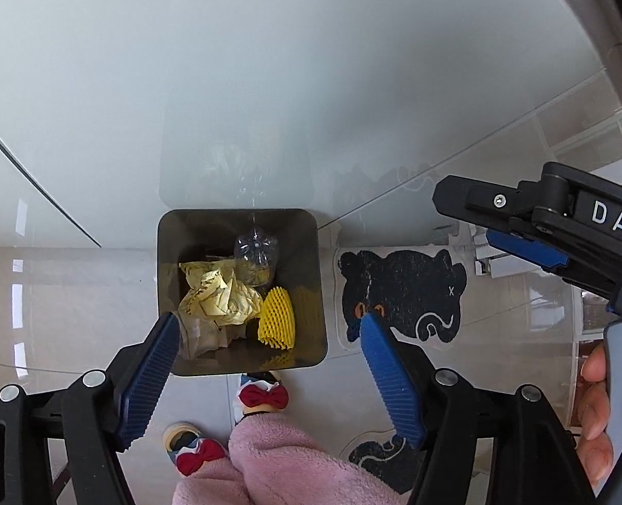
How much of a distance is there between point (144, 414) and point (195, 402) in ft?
2.17

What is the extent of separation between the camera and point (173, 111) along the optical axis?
0.16m

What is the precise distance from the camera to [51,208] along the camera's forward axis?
286 mm

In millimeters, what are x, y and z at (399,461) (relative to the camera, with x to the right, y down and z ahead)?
(305, 667, 825)

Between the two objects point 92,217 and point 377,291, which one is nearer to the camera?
point 92,217

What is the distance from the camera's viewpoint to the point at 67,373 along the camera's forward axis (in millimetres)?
508

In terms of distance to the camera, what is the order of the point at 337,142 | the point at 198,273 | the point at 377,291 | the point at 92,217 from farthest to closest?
the point at 377,291, the point at 198,273, the point at 92,217, the point at 337,142

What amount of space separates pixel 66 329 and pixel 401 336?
0.88 m

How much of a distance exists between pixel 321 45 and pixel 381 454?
3.303ft

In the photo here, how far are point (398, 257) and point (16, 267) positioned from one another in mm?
1027

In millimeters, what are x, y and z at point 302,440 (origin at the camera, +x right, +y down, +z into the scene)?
(-6, 371, 544)

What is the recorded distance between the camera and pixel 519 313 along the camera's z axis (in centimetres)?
120.2

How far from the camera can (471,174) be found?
32.2cm

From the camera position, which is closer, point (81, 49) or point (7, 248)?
point (81, 49)

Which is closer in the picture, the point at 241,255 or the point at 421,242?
the point at 241,255

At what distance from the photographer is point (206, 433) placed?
0.62 meters

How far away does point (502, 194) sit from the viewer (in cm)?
10.6

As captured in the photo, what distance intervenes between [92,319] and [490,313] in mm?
1310

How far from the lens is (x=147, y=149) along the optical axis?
0.20 m

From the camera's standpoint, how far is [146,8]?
0.09 meters

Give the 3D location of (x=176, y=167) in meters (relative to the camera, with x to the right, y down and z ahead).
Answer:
(-0.112, -0.072, 0.242)

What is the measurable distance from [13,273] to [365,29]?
0.80m

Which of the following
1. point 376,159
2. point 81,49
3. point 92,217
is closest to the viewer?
point 81,49
